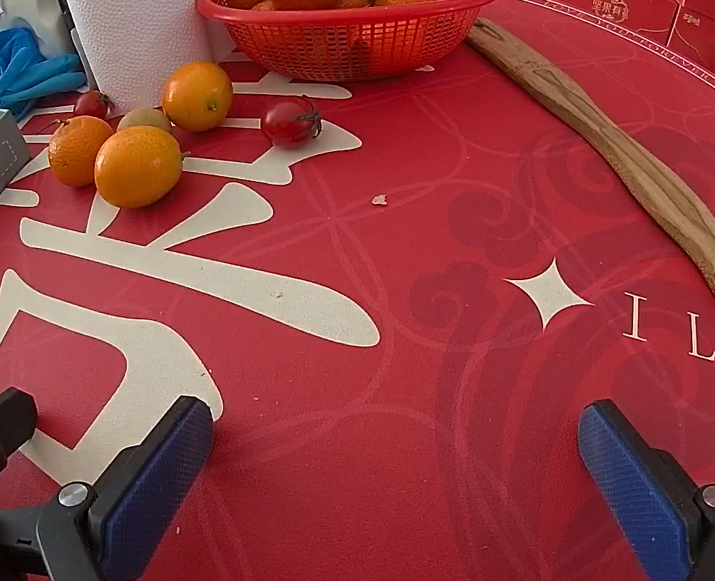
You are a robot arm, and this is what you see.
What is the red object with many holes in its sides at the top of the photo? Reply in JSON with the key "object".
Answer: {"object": "plastic basket"}
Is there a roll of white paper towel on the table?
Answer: Yes, a white paper towel roll stands near the top left.
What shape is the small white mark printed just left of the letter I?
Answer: It is a four-pointed star.
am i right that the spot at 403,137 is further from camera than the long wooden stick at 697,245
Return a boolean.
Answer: True
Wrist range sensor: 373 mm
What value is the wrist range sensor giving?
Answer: 373 mm
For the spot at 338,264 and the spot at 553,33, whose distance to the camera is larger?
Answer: The spot at 553,33
